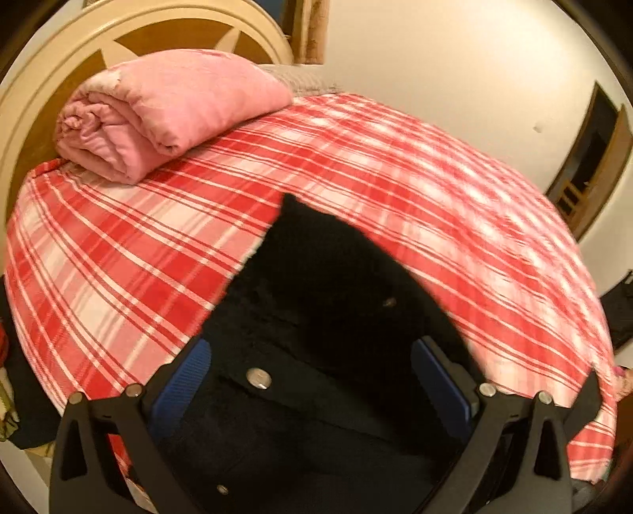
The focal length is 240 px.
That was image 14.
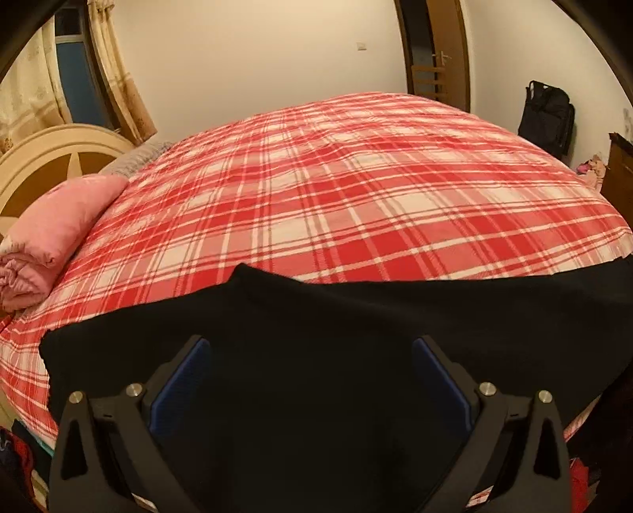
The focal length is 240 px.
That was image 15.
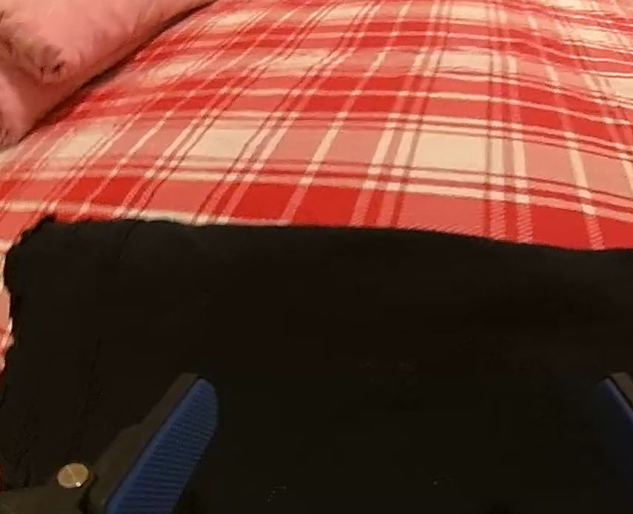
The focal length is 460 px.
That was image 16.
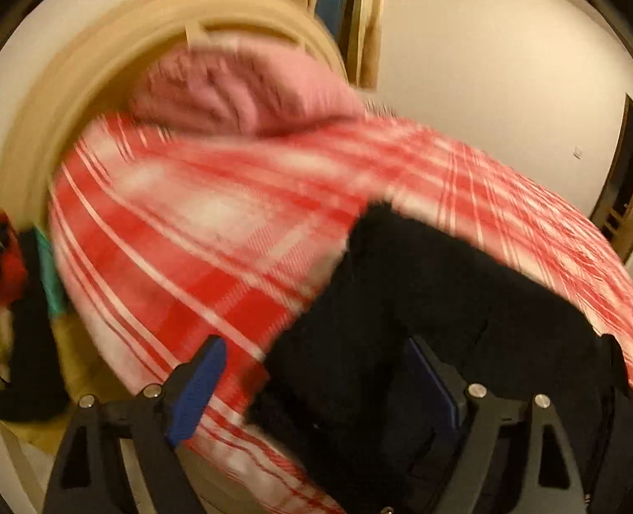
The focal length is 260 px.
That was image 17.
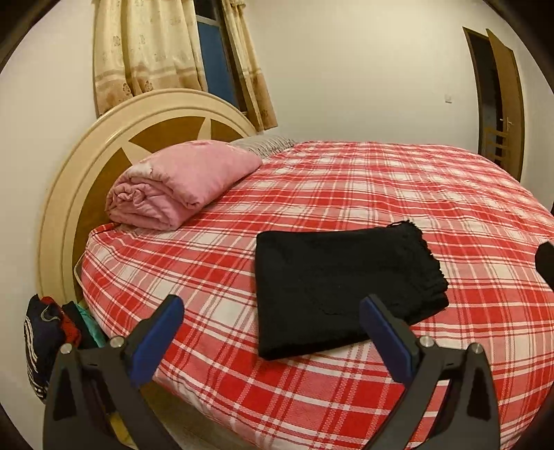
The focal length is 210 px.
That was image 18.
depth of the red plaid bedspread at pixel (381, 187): 57.4 cm
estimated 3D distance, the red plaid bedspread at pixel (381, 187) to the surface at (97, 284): 85.1 cm
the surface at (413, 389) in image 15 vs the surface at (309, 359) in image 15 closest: The surface at (413, 389) in image 15
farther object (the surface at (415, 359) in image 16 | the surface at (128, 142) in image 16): The surface at (128, 142) in image 16
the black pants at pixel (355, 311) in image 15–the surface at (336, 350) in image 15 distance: 3.3 cm
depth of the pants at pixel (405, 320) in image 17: 12.3 cm
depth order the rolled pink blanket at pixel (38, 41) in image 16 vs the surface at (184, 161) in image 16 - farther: The rolled pink blanket at pixel (38, 41) in image 16
